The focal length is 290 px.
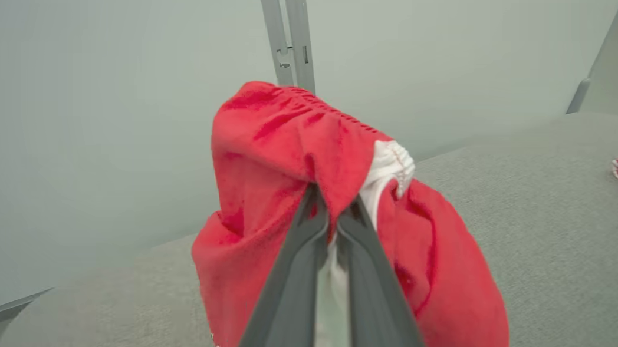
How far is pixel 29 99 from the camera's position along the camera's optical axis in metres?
0.489

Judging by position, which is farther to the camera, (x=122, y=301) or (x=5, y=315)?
(x=5, y=315)

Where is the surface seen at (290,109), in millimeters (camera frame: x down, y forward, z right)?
(-29, 129, -8)

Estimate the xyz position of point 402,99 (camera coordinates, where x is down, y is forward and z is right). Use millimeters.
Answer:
(-192, 726, 241)

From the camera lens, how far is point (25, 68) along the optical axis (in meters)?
0.462

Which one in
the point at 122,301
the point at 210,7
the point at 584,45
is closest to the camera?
the point at 122,301

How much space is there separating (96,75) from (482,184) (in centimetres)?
65.8

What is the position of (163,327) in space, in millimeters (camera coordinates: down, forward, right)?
(163, 310, -154)

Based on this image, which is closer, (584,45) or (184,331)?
(184,331)

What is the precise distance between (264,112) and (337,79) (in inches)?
21.47

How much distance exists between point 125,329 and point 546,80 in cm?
118.2

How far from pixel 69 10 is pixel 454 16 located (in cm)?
73.8

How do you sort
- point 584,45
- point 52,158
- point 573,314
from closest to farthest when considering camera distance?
1. point 573,314
2. point 52,158
3. point 584,45

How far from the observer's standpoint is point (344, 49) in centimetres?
60.5

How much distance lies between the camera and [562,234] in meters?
0.327

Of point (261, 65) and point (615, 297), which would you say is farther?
point (261, 65)

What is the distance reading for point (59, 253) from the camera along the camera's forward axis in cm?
68.8

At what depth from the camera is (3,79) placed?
45.9 cm

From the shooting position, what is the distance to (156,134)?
595 millimetres

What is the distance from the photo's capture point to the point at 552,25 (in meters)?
0.729

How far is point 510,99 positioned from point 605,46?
1.174 ft

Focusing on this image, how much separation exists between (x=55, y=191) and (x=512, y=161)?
86.6 centimetres

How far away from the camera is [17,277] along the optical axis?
2.263ft
